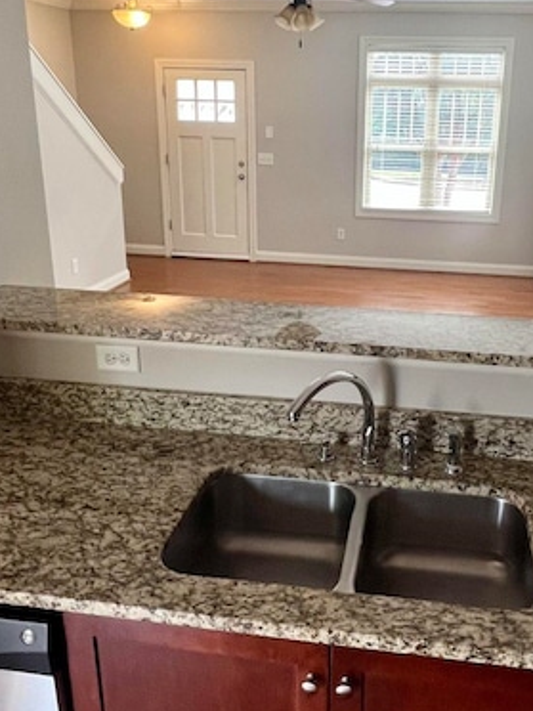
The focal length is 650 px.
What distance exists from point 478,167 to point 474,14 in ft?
4.76

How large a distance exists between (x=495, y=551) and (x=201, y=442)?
29.9 inches

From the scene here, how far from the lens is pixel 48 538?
137 centimetres

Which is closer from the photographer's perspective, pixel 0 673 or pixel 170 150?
pixel 0 673

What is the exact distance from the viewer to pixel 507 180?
6108mm

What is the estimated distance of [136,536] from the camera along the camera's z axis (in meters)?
1.37

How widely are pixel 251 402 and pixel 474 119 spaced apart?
5434mm

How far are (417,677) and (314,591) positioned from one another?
0.22 m

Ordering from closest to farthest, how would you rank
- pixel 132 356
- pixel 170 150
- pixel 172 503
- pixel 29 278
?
1. pixel 172 503
2. pixel 132 356
3. pixel 29 278
4. pixel 170 150

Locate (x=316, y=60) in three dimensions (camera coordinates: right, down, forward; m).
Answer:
(0.52, -2.99, 6.22)

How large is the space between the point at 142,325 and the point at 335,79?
5.35 metres

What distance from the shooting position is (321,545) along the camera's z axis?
159cm

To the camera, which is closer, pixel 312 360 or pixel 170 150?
pixel 312 360

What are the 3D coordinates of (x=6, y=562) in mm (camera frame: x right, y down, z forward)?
(-462, 369, 1309)

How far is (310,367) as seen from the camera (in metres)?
1.63

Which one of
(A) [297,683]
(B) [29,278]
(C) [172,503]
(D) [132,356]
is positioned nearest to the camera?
(A) [297,683]

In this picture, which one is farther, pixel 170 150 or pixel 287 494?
pixel 170 150

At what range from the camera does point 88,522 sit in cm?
141

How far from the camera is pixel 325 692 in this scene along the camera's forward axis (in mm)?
1189

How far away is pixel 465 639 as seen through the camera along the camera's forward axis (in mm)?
1054

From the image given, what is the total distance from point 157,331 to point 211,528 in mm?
503

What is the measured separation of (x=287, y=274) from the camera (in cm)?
667

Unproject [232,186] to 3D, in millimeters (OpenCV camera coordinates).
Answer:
(-332, -1854, 6915)
